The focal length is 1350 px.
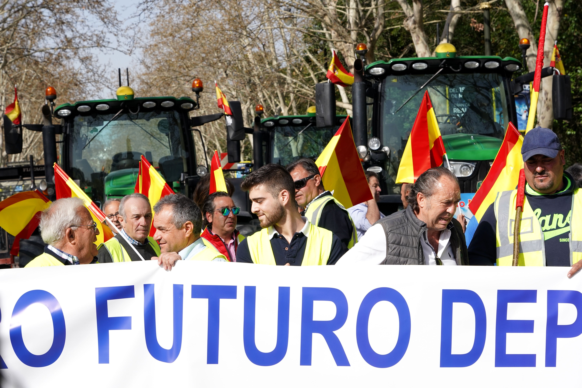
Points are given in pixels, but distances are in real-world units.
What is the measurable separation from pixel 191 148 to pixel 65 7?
1942cm

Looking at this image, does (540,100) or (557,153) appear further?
(540,100)

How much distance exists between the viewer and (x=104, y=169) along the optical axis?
65.1 ft

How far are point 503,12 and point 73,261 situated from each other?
35.7 metres

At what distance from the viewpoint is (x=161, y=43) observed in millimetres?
60312

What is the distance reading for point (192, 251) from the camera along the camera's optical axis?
27.1 feet

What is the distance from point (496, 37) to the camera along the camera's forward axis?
49031 mm

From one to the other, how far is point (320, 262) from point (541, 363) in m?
1.44

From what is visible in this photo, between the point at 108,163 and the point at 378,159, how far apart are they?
15.7 feet

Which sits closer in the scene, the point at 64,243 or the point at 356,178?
the point at 64,243

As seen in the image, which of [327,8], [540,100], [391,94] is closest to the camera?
[391,94]

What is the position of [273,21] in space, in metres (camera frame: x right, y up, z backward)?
(-0.49, 4.88, -38.34)

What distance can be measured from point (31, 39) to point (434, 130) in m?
32.8

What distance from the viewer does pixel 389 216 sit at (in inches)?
289

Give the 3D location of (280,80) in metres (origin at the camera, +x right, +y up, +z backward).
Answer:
(-0.39, 4.27, -50.72)

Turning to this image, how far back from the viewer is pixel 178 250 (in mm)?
8273

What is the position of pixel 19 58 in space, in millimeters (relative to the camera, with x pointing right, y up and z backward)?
(-8172, 4079, -40656)

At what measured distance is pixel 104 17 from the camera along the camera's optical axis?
127ft

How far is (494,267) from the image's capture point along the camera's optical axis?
281 inches

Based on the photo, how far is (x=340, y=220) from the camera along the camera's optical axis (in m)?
9.48

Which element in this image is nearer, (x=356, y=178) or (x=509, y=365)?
(x=509, y=365)

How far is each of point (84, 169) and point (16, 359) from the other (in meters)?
12.9

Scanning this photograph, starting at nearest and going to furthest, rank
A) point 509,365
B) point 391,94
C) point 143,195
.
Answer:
point 509,365 → point 143,195 → point 391,94
